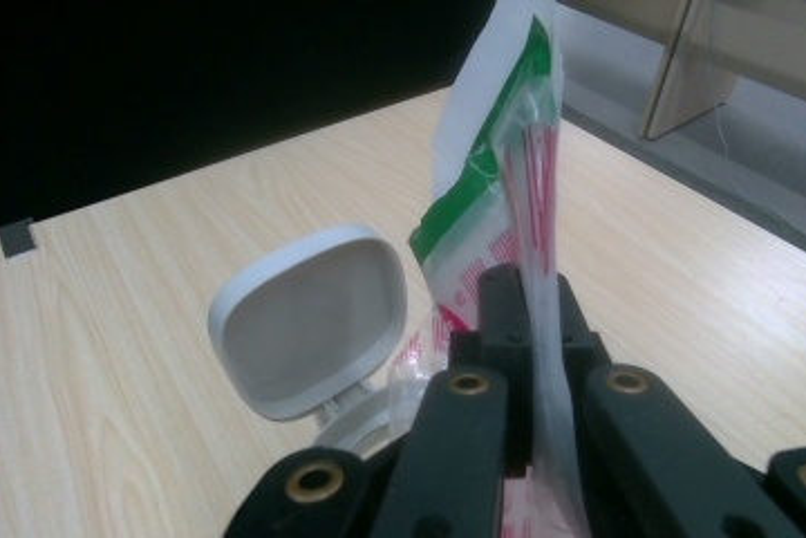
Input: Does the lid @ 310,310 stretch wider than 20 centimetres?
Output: no
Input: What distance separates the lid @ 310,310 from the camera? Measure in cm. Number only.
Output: 17.7
